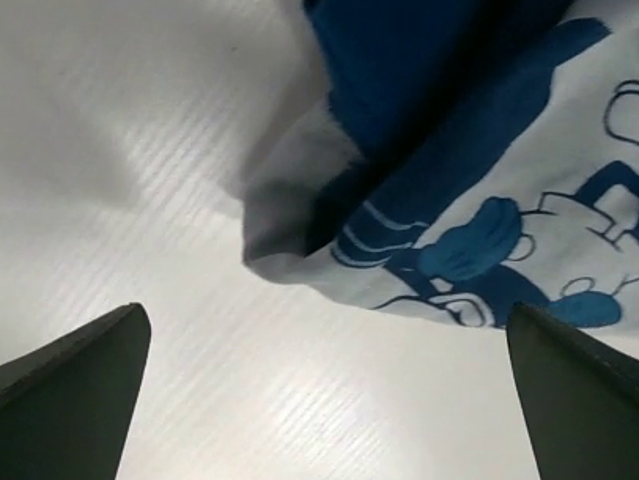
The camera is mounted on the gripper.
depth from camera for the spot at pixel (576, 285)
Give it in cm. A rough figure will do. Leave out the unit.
17
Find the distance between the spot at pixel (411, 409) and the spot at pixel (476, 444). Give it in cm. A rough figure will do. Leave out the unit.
5
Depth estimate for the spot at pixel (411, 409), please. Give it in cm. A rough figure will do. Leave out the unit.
26
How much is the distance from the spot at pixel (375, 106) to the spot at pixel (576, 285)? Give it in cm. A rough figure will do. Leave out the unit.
8
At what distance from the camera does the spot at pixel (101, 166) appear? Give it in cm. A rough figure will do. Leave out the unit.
17
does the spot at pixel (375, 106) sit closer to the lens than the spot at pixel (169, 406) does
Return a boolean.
True
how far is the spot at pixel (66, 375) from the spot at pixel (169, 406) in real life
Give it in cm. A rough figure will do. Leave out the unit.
13
